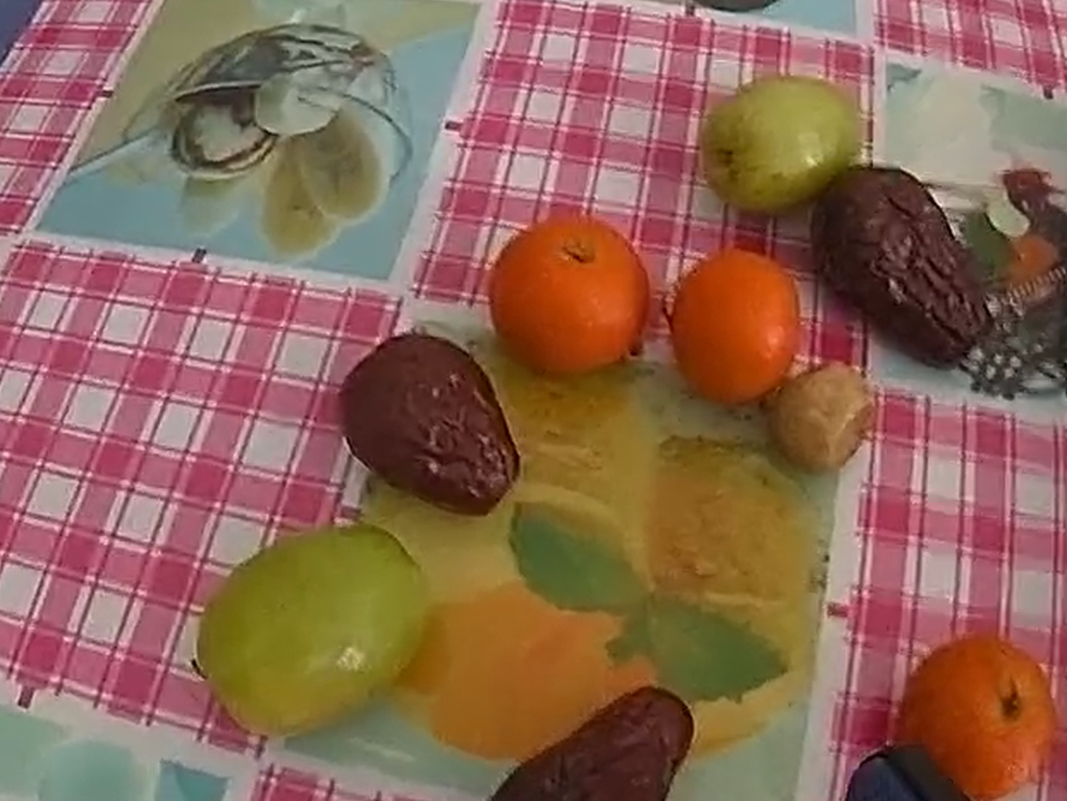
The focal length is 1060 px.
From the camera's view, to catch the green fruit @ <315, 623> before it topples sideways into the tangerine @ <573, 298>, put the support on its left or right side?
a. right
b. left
a
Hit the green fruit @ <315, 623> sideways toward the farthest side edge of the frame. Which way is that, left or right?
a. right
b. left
a
